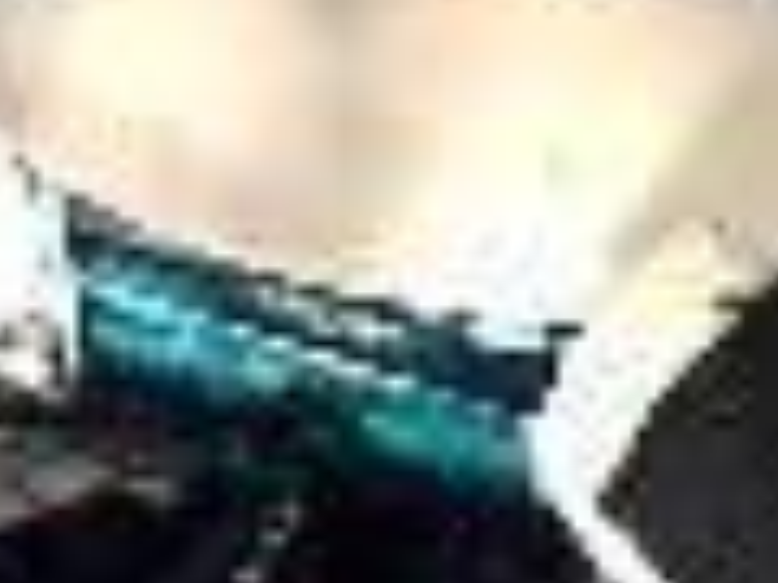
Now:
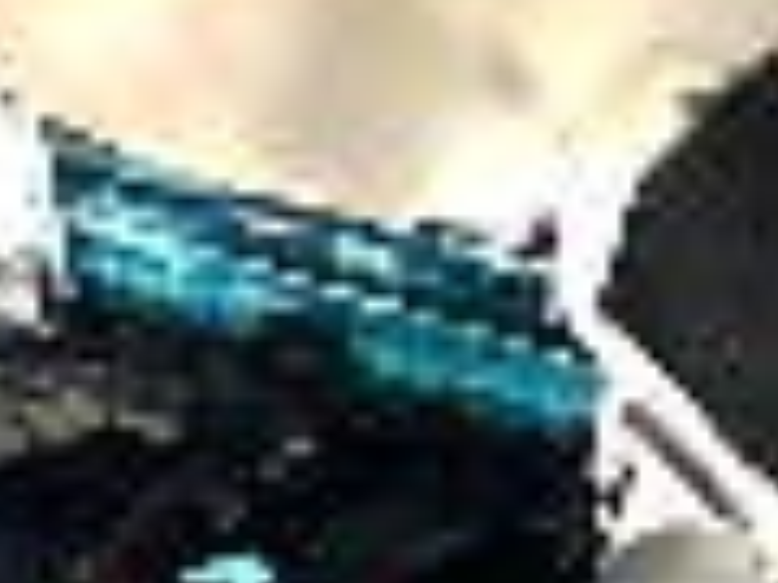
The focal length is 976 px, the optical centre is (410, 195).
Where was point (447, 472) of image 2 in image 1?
[459, 553]
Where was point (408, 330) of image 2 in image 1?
[420, 406]
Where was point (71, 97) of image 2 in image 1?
[82, 181]
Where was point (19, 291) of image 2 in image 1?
[27, 356]
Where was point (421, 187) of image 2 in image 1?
[449, 287]
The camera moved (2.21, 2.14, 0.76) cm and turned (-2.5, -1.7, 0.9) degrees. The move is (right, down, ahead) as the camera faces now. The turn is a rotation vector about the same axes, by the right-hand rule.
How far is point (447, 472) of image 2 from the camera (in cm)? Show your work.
Same point in image 1: (459, 553)
Lens distortion: too large to triangulate
Estimated depth ≈ 50.2 cm
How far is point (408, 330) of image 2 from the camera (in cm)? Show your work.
Same point in image 1: (420, 406)
Lens distortion: small
With the camera's turn undone = (420, 406) rotated by (2.5, 1.7, -0.9) degrees = (452, 362)
Disparity in x = 452 - 408 = 44 px
Pixels from centre = 452 - 410 = 42 px
Depth = (focal length * move right - pixels from centre * move ahead) / disparity = (976 * 2.21 - 42 * 0.76) / 44 = (2156.96 - 31.92) / 44 = 2125.04 / 44 = 48.3 cm
